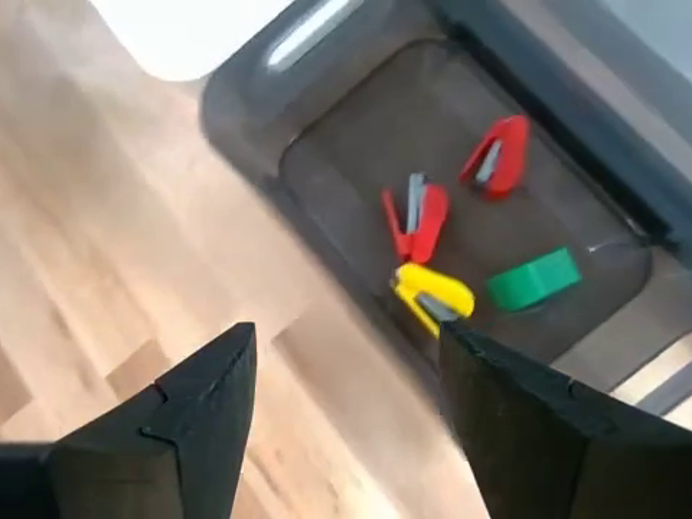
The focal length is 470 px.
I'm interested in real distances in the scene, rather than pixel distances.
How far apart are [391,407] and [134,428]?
7.76 inches

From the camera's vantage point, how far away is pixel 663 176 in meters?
0.214

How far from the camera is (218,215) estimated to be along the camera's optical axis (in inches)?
10.27

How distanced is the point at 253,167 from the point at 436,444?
0.579ft

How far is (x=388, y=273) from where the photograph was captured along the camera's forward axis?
0.246 metres

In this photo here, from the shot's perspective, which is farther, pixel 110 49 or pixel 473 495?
pixel 110 49

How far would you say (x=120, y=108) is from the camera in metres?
0.274

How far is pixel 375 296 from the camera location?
247 millimetres

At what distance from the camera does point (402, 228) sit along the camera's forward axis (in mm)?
243

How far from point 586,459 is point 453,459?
0.192 meters

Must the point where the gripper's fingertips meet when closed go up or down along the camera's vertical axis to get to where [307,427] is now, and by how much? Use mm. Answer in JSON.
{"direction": "down", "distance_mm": 70}

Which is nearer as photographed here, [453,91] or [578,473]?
[578,473]

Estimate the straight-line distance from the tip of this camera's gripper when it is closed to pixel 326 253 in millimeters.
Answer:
145

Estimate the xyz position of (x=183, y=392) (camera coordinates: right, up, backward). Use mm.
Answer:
(-25, -20, -69)

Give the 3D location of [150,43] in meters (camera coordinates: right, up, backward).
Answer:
(-0.081, 0.089, -0.185)

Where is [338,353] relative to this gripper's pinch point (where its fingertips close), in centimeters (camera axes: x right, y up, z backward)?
(-0.6, -3.1, -13.7)

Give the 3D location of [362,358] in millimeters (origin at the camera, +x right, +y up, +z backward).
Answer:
(8, -52, -246)

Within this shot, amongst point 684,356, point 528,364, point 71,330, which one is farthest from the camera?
point 71,330

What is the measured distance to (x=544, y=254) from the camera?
23.9 centimetres

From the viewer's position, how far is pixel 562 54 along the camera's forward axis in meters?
0.221

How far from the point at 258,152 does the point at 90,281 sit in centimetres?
12.6

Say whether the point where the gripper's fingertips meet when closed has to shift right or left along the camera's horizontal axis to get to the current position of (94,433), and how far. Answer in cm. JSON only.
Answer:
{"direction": "left", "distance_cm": 3.4}

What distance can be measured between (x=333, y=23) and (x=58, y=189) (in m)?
0.193

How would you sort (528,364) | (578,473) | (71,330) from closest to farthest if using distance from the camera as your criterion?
(578,473)
(528,364)
(71,330)

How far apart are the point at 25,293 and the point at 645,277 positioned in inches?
13.38

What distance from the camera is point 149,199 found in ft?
0.872

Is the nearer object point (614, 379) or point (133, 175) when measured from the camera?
point (614, 379)
